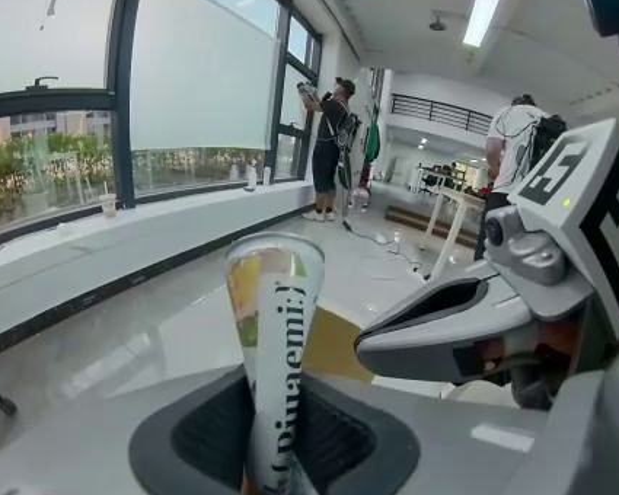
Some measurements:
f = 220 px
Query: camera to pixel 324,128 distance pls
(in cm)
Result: 234.7 cm.
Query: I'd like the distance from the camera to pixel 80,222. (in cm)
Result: 76.2 cm.
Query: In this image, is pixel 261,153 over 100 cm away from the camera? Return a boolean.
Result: True
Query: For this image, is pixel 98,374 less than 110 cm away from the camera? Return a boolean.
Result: True
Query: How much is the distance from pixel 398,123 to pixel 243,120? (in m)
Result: 4.932 m.
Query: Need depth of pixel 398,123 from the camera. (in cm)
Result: 528.1 cm.
